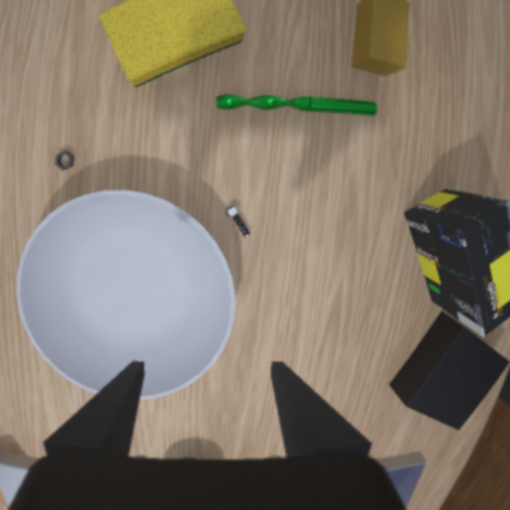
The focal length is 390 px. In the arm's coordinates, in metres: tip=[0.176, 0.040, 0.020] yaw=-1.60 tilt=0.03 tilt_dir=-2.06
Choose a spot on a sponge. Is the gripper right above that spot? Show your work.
Sponge: pixel (169, 34)
Spot straight below the gripper: (204, 289)
Offset right in the image ≈ -0.023 m
Offset up in the image ≈ 0.177 m
Image right, in the arm's axes = (cos(yaw), sin(yaw)) = (cos(-1.60), sin(-1.60)) = (-0.029, -1.000)
Image up, in the arm's axes = (-sin(yaw), cos(yaw)) = (1.000, -0.029)
Move = offset right * image right + offset up * image up = -0.023 * (-0.029, -1.000) + 0.177 * (1.000, -0.029) = (0.178, 0.018) m
Target = tip + move = (0.176, 0.040) + (0.178, 0.018) = (0.354, 0.058) m
Distance to move = sqrt(0.178^2 + 0.018^2) = 0.179 m
Lined up (within 0.02 m)? 0.179 >= 0.02, so no
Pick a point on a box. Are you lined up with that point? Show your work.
Box: pixel (469, 257)
Spot straight below the gripper: (204, 289)
Offset right in the image ≈ 0.172 m
Offset up in the image ≈ 0.040 m
Image right, in the arm's axes = (cos(yaw), sin(yaw)) = (cos(-1.60), sin(-1.60)) = (-0.029, -1.000)
Image up, in the arm's axes = (-sin(yaw), cos(yaw)) = (1.000, -0.029)
Move = offset right * image right + offset up * image up = 0.172 * (-0.029, -1.000) + 0.040 * (1.000, -0.029) = (0.035, -0.173) m
Target = tip + move = (0.176, 0.040) + (0.035, -0.173) = (0.211, -0.133) m
Distance to move = sqrt(0.035^2 + (-0.173)^2) = 0.177 m
Lined up (within 0.02 m)? 0.177 >= 0.02, so no
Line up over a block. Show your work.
Block: pixel (381, 36)
Spot straight below the gripper: (204, 289)
Offset right in the image ≈ 0.122 m
Offset up in the image ≈ 0.186 m
Image right, in the arm's axes = (cos(yaw), sin(yaw)) = (cos(-1.60), sin(-1.60)) = (-0.029, -1.000)
Image up, in the arm's axes = (-sin(yaw), cos(yaw)) = (1.000, -0.029)
Move = offset right * image right + offset up * image up = 0.122 * (-0.029, -1.000) + 0.186 * (1.000, -0.029) = (0.182, -0.127) m
Target = tip + move = (0.176, 0.040) + (0.182, -0.127) = (0.358, -0.087) m
Distance to move = sqrt(0.182^2 + (-0.127)^2) = 0.222 m
Lined up already (within 0.02 m)? 0.222 >= 0.02, so no
